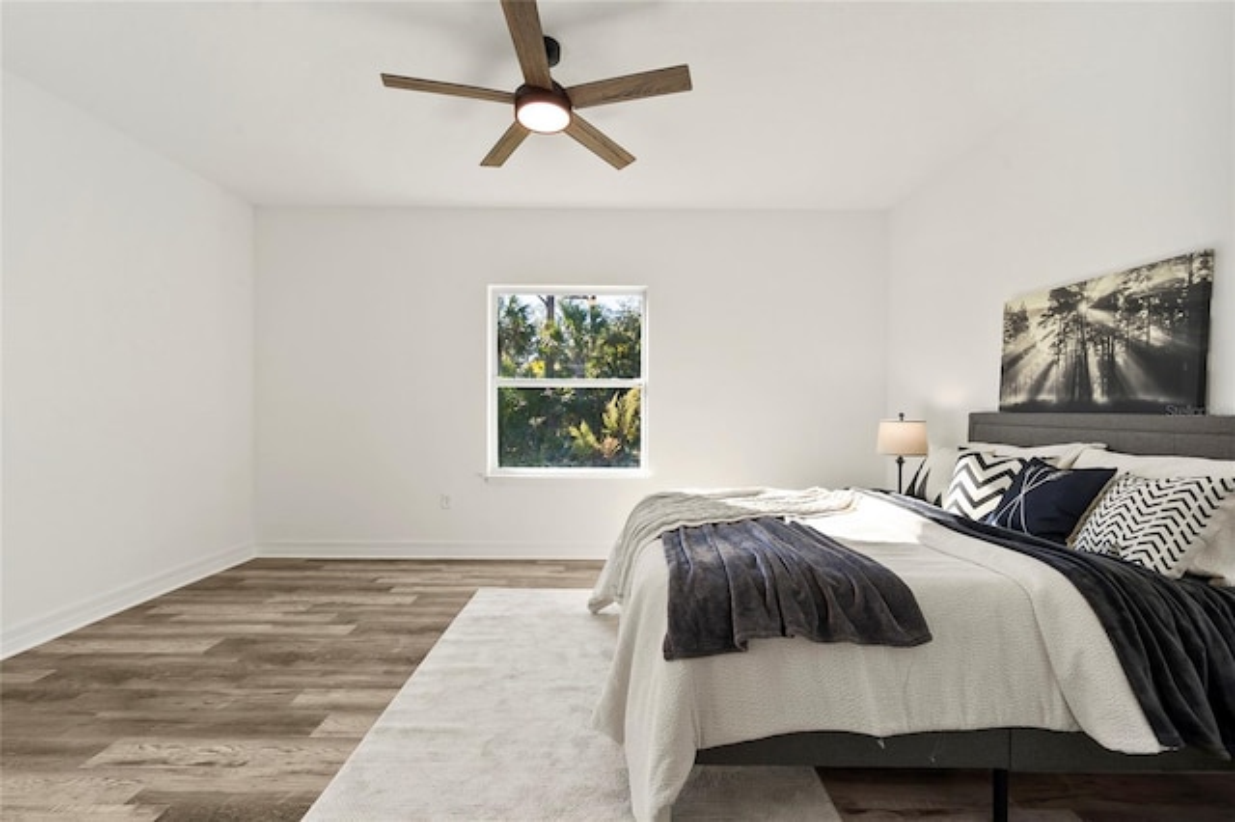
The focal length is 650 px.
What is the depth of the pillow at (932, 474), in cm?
347.3
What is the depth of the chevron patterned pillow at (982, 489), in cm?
283.6
